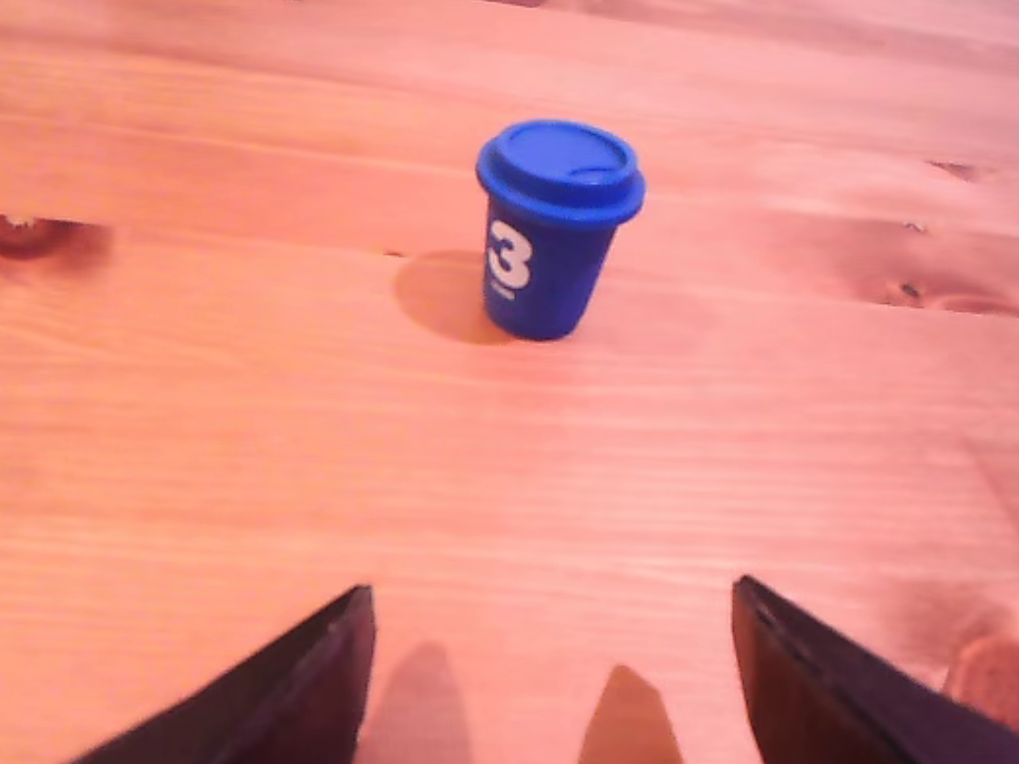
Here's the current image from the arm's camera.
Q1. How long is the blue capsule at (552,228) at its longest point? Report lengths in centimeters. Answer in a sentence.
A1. I'd say 4.7 centimetres.

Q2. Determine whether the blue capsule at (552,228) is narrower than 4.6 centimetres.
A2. yes

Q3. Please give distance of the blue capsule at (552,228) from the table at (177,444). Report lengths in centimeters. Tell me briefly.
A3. Straight line: 8.4 centimetres.

